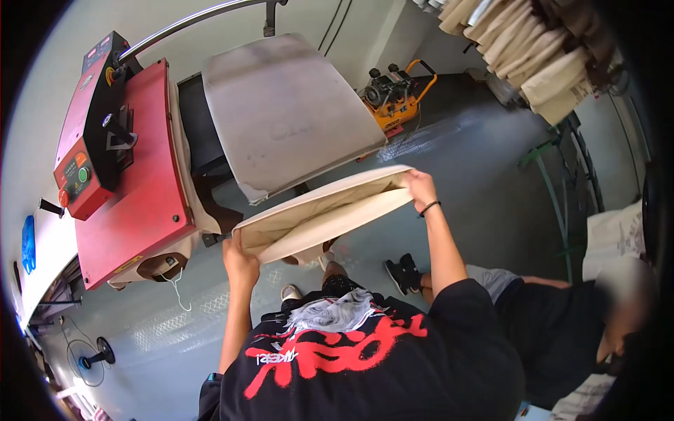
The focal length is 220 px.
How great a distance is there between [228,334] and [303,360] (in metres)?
0.21

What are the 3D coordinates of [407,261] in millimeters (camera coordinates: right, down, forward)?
(543, 353, 1431)

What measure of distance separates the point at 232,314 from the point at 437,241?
0.44 metres

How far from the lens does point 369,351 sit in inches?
8.20

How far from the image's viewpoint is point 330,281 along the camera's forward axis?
744 millimetres

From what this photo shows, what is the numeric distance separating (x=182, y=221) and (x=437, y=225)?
0.51 metres

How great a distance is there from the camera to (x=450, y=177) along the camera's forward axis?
4.520 feet

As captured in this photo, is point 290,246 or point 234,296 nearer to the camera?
point 234,296

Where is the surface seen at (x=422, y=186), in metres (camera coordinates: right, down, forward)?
(0.205, -0.056, 0.454)

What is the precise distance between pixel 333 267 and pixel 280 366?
905mm

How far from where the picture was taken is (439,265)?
401mm

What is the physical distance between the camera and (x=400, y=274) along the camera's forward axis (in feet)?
4.47

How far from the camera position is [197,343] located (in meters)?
1.10

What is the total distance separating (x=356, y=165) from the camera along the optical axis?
1526 mm

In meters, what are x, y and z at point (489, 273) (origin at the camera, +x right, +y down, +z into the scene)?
(0.779, 0.306, 0.814)

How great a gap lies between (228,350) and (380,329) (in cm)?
29.1

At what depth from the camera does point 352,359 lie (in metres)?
0.20

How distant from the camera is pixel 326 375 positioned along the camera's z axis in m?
0.18

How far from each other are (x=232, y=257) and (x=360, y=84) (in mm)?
1812
